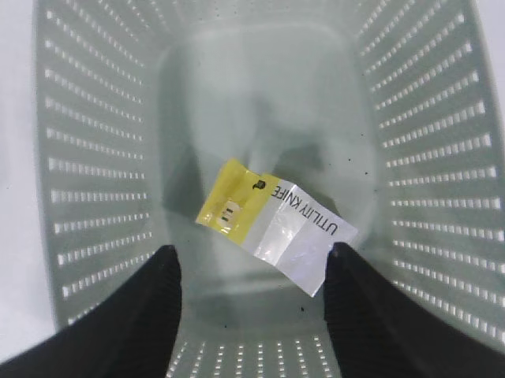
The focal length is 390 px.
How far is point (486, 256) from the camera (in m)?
0.139
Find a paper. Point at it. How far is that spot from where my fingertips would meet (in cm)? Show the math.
Where the fingertips would meet: pixel (250, 255), depth ≈ 12.1 cm
Paper: pixel (275, 224), depth ≈ 18.8 cm
Forward = object depth − fingertip depth = 18.8 − 12.1 = 6.7 cm
Right of the fingertips ≈ 1.2 cm
Down from the fingertips ≈ -0.1 cm
Straight-line distance = √(forward² + right² + down²) = √(6.7² + 1.2² + (-0.1)²) = 6.8 cm
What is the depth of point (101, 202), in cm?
16.9
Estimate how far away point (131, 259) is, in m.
0.186
